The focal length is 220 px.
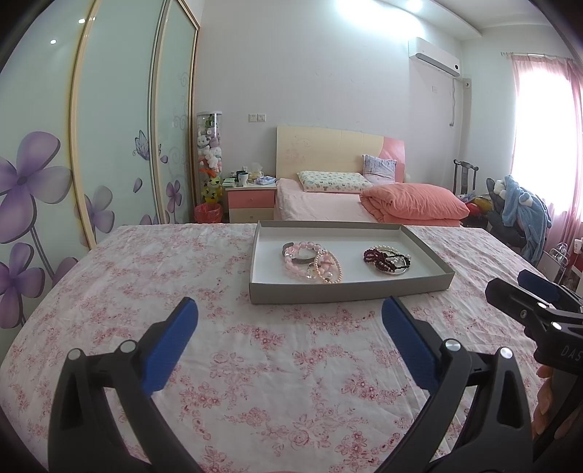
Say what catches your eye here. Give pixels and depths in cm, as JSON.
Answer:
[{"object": "coral duvet", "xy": [415, 203], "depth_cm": 122.0}, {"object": "pink floral cloth", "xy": [254, 364], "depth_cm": 20.1}, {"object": "shallow grey tray", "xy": [349, 289], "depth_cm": 27.9}, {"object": "pink nightstand", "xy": [251, 198], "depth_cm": 202.0}]

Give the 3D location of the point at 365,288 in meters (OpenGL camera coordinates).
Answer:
(0.099, -0.068, -0.281)

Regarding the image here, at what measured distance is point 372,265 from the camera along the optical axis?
37.5 centimetres

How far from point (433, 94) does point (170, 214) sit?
3.312 m

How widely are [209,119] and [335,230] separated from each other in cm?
194.8

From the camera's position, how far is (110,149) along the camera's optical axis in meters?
0.788

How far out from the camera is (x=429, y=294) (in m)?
0.302

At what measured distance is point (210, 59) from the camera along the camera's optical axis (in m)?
1.647

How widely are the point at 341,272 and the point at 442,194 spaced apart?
139.1 centimetres

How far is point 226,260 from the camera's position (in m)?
0.373

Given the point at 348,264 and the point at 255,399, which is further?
the point at 348,264

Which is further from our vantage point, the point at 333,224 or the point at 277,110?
the point at 277,110

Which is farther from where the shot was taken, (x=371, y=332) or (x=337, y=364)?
(x=371, y=332)

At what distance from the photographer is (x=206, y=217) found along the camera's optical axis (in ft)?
6.297

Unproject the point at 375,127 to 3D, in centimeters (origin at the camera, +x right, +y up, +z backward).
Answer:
(96.2, 124.7, -218.1)

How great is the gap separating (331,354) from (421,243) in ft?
1.013

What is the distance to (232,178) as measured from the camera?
7.175 ft

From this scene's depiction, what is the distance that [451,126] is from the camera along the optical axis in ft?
7.308
